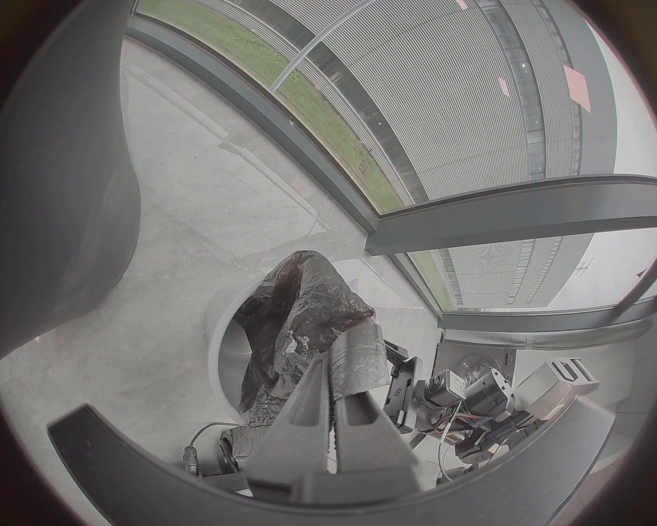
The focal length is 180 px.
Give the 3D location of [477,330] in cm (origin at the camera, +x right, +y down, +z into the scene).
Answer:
(141.8, 63.3, 132.2)

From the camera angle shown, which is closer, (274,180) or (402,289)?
(274,180)

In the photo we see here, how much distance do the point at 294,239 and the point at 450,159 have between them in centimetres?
51.5

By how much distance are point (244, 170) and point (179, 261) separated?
0.871ft

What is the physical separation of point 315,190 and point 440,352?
6.314ft

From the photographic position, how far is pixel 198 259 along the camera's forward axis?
1.049 feet

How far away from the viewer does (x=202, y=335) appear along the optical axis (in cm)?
31.3

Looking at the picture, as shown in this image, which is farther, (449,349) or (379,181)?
(449,349)

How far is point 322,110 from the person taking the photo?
0.404 meters

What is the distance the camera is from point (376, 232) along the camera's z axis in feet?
2.336

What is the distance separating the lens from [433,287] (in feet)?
3.887

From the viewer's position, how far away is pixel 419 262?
3.149ft

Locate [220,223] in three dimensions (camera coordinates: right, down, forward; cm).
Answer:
(-24.0, -9.0, 35.5)

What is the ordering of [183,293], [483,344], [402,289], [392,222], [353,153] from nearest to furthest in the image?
[183,293], [353,153], [392,222], [402,289], [483,344]

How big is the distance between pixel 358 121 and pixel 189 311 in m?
0.625

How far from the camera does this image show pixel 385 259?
850mm

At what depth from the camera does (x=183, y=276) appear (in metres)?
0.297

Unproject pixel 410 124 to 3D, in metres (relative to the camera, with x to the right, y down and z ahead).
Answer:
(0.215, -0.365, 0.367)

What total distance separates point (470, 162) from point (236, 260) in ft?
2.235

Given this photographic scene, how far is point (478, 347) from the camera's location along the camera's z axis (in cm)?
130.3

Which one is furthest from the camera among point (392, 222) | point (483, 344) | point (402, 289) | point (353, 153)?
point (483, 344)

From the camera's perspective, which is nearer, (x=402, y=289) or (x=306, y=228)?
(x=306, y=228)

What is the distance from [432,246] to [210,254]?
0.640m
